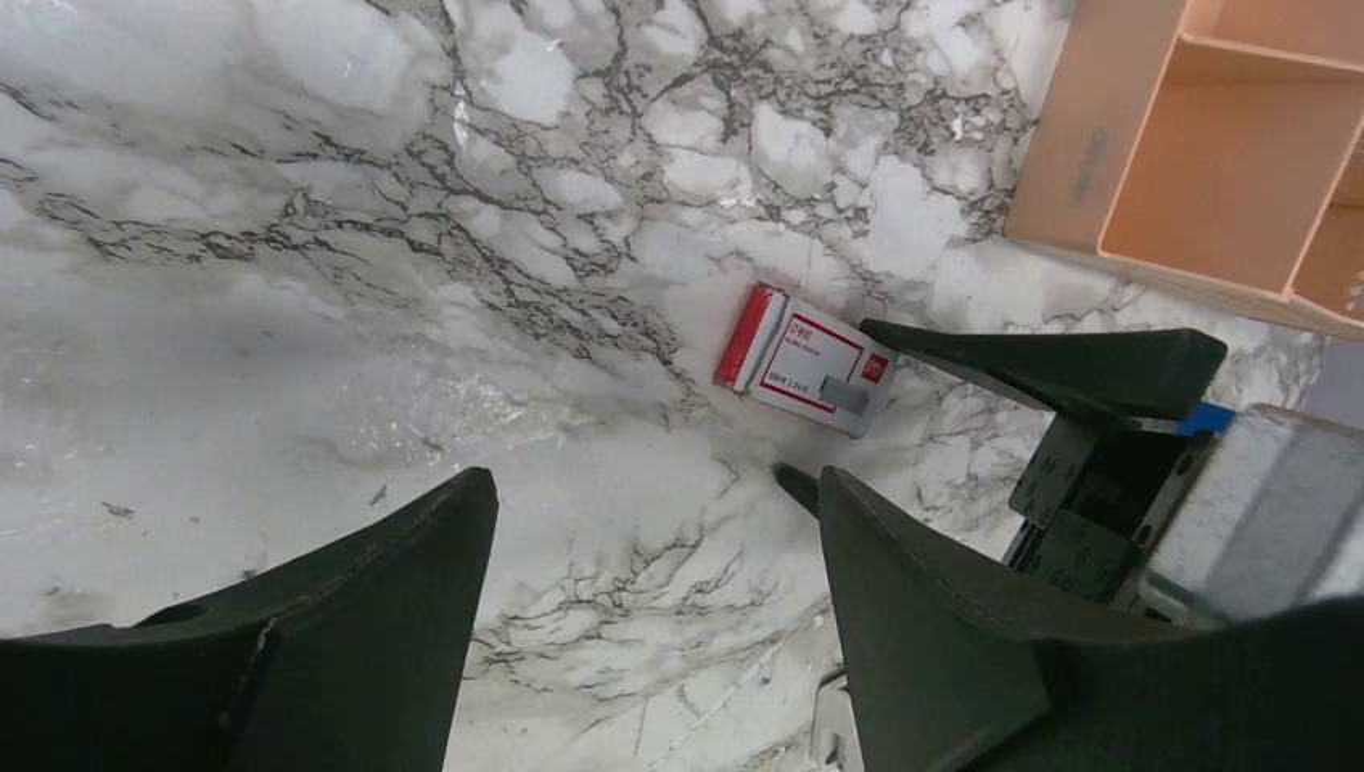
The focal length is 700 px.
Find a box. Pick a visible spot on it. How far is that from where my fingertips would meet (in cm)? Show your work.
Where the fingertips would meet: pixel (654, 482), depth ≈ 14.9 cm
Box: pixel (803, 362), depth ≈ 24.1 cm
Forward = object depth - fingertip depth = 24.1 - 14.9 = 9.2 cm
Right of the fingertips ≈ 4.7 cm
Down from the fingertips ≈ -3.0 cm
Distance = √(forward² + right² + down²) = √(9.2² + 4.7² + (-3.0)²) = 10.8 cm
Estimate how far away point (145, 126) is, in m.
0.137
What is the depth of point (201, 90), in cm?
14.0
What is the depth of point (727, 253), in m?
0.226
